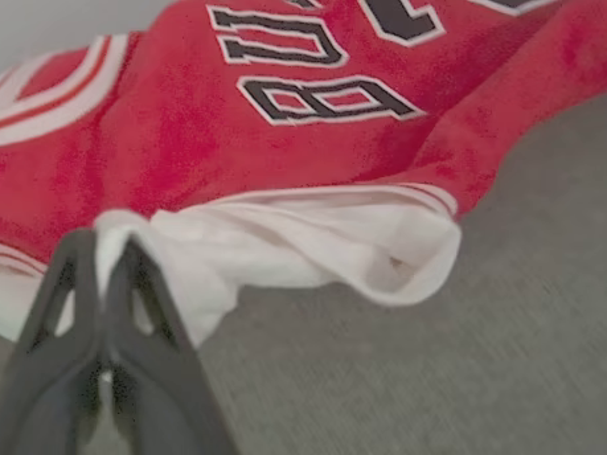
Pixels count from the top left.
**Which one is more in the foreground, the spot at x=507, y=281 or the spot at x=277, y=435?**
The spot at x=277, y=435 is closest.

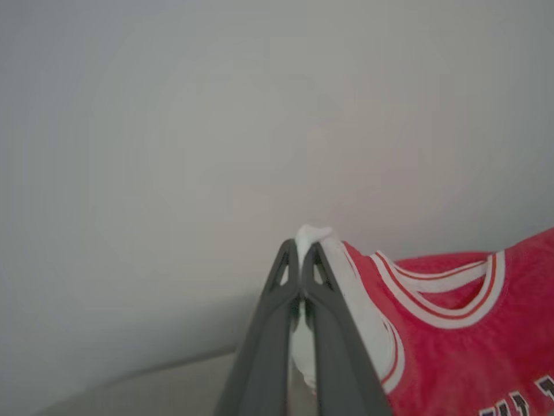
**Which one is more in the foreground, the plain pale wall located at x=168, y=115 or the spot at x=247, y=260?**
The plain pale wall located at x=168, y=115 is closest.

